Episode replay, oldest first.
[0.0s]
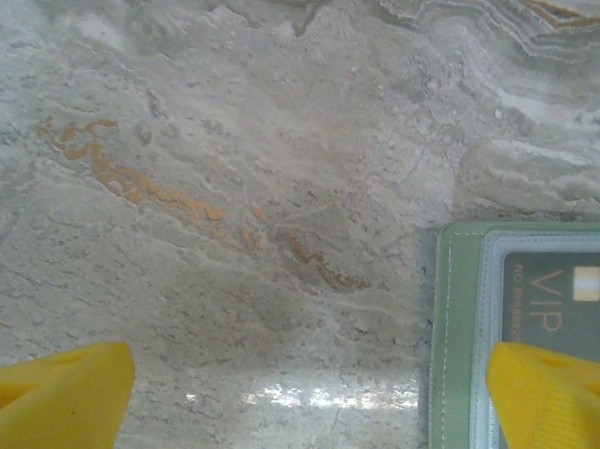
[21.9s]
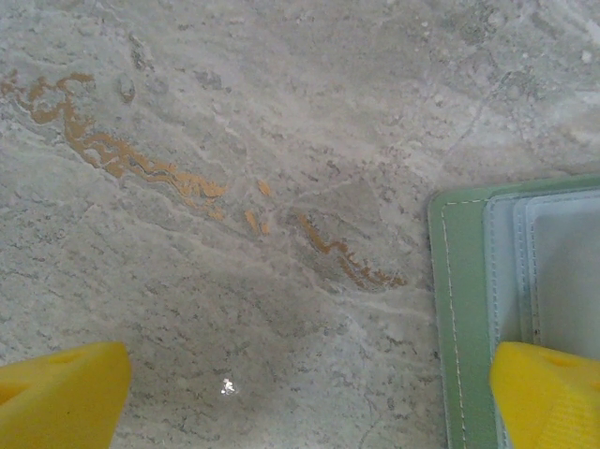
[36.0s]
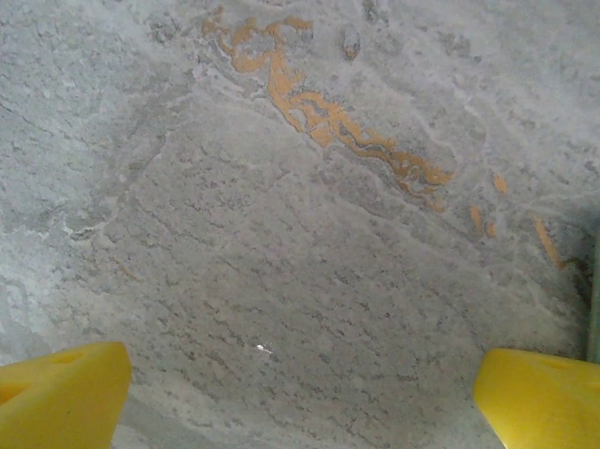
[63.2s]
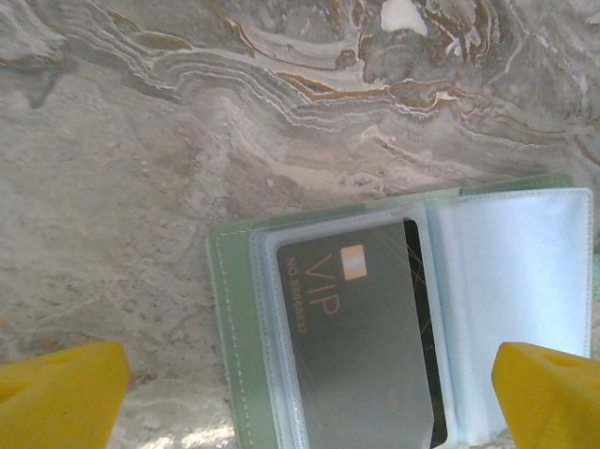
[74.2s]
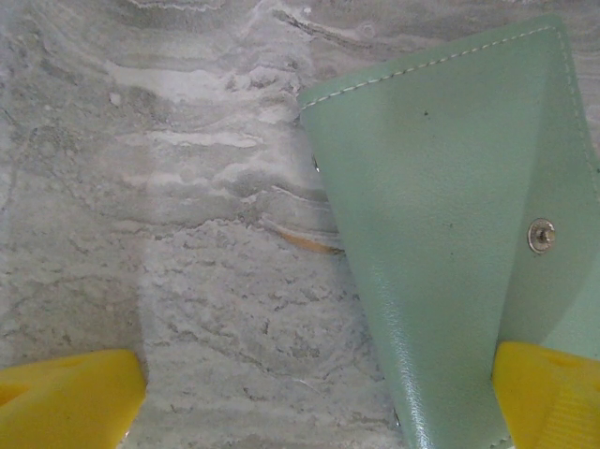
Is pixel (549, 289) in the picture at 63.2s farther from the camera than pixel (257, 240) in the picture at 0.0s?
yes
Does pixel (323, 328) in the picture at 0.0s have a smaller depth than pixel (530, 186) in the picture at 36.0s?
no
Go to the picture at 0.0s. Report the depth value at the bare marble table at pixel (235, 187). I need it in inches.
5.0
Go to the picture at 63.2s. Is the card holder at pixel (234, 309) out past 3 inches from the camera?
yes
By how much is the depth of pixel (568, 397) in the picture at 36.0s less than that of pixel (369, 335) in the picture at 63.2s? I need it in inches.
2.4
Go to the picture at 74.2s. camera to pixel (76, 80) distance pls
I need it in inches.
3.4
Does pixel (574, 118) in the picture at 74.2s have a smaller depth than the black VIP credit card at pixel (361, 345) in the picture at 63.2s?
yes
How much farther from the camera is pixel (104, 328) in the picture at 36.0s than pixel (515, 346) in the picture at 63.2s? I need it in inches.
0.8
